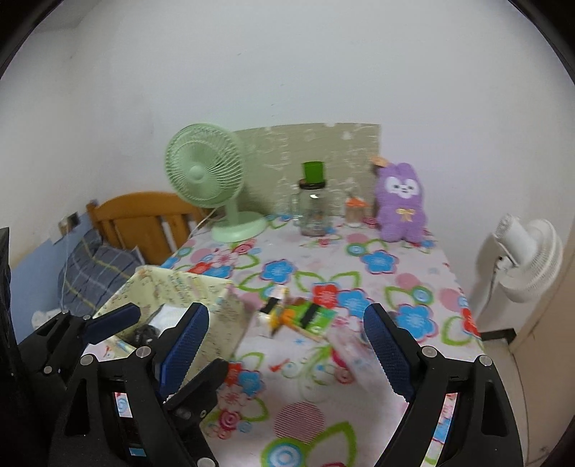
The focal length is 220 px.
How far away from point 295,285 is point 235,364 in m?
0.189

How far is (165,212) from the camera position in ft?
2.604

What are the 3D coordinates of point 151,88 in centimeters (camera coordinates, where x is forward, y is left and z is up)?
(55.4, 50.1, 59.1)

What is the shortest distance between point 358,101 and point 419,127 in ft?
0.610

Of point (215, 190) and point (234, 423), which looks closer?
point (234, 423)

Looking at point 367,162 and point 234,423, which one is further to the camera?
point 367,162

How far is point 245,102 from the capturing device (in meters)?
0.550

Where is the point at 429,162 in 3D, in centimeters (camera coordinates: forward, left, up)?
(51.0, -41.7, 24.1)

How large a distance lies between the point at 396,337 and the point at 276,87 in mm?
653

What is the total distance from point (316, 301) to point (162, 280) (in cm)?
27.1

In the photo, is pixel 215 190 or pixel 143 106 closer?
pixel 215 190

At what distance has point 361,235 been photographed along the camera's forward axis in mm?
554

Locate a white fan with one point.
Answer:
(528,259)

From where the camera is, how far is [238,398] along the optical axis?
0.231 meters

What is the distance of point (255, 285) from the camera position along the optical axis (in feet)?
1.405

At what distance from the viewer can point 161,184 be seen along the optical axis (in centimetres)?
76.9

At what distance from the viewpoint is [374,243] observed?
51.4 centimetres

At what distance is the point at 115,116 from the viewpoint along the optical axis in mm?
636
